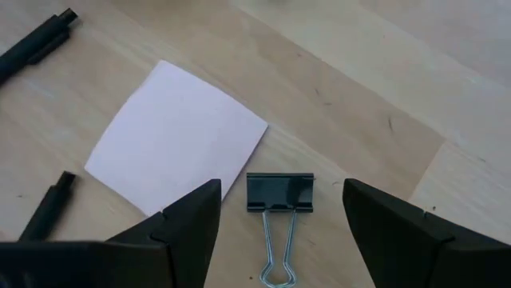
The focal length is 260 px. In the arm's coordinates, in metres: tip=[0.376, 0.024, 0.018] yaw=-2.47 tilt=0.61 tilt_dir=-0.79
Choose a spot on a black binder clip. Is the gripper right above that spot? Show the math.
Black binder clip: pixel (279, 192)
Where the gripper would land: (280, 192)
Offset right in the picture ≈ 0.000 m
Offset up in the picture ≈ 0.000 m
Picture right, in the arm's axes = (cos(yaw), sin(yaw)) = (cos(-2.47), sin(-2.47)) = (-0.783, -0.622)
Picture up, in the arm's axes = (-sin(yaw), cos(yaw)) = (0.622, -0.783)
Move = offset right × picture right + offset up × picture up = 0.000 × (-0.783, -0.622) + 0.000 × (0.622, -0.783) = (0.000, 0.000) m
Goal = tip + move = (0.376, 0.024) + (0.000, 0.000) = (0.376, 0.024) m
Length of the move = √(0.000² + 0.000²) = 0.000 m
Lined up (within 0.02 m)? 0.000 < 0.02, so yes
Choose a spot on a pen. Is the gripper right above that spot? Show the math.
Pen: pixel (49, 36)
Where the gripper would land: (280, 192)
Offset right in the picture ≈ -0.140 m
Offset up in the picture ≈ 0.095 m
Picture right, in the arm's axes = (cos(yaw), sin(yaw)) = (cos(-2.47), sin(-2.47)) = (-0.783, -0.622)
Picture up, in the arm's axes = (-sin(yaw), cos(yaw)) = (0.622, -0.783)
Move = offset right × picture right + offset up × picture up = -0.140 × (-0.783, -0.622) + 0.095 × (0.622, -0.783) = (0.169, 0.013) m
Goal = tip + move = (0.376, 0.024) + (0.169, 0.013) = (0.545, 0.037) m
Length of the move = √(0.169² + 0.013²) = 0.169 m
Lined up (within 0.02 m)? 0.169 ≥ 0.02, so no
